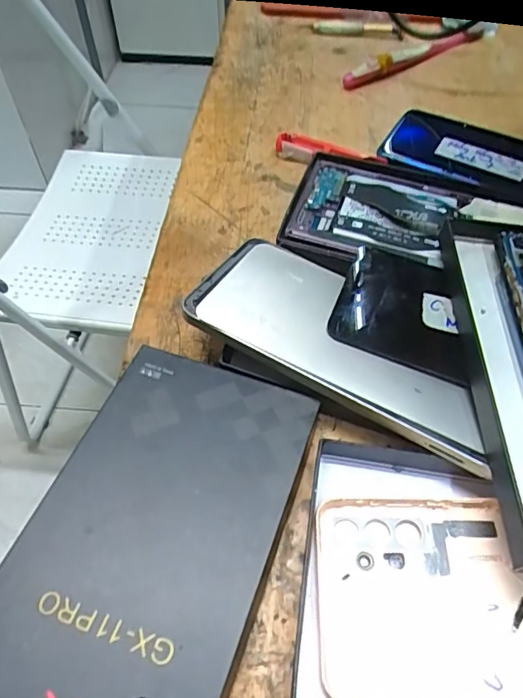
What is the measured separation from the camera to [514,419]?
219mm

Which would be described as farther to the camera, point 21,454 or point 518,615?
point 21,454

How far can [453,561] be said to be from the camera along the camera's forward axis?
20.9cm

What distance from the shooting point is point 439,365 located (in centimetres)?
24.6

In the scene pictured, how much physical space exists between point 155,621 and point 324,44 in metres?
0.438

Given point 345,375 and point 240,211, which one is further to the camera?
point 240,211

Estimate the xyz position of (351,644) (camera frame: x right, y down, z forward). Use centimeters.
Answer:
(3.4, 11.0, 19.0)

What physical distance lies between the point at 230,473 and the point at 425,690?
10.5cm

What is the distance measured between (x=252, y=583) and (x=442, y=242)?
0.684 ft

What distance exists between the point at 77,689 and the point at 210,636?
0.046 meters

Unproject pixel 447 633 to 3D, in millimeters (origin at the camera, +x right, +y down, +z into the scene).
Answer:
(70, 107, 193)

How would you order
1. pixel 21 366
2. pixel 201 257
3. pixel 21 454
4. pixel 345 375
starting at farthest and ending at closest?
pixel 21 366 → pixel 21 454 → pixel 201 257 → pixel 345 375

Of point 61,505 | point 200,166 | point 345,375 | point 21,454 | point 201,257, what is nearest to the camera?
point 61,505

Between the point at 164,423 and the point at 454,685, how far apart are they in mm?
150

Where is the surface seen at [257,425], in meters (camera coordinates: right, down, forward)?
(-0.002, 0.035, 0.232)

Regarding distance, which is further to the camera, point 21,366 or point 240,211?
point 21,366

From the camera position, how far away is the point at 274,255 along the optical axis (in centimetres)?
28.2

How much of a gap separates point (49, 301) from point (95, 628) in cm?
56.0

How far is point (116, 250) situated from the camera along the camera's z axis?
0.735 m

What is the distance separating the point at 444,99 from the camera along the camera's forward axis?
1.329 feet

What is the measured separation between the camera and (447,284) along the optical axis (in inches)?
10.85

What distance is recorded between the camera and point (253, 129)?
0.384m

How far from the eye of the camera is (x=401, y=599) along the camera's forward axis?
0.201 meters
